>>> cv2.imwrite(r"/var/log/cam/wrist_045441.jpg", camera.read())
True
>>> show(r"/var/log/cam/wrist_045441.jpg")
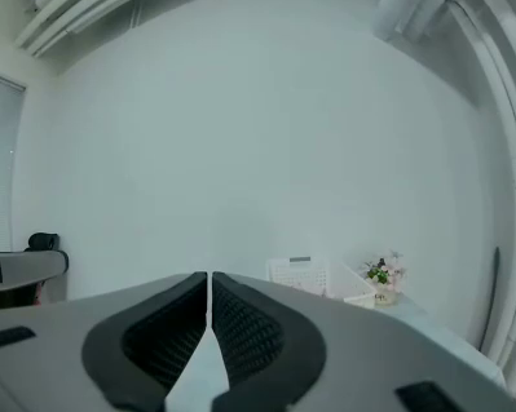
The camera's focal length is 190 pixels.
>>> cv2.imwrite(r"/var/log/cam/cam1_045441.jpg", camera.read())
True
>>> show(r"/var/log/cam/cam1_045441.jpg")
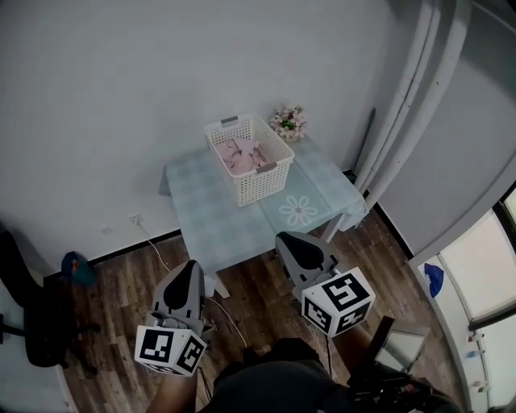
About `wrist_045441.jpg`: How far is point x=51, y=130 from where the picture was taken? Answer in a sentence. The camera is separated from point x=51, y=130 by 101.7 centimeters.
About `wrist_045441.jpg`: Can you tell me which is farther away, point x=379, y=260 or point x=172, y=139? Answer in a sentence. Of the pair point x=379, y=260 and point x=172, y=139, the one farther out is point x=172, y=139.
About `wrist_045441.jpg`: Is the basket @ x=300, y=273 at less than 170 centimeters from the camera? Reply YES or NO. YES.
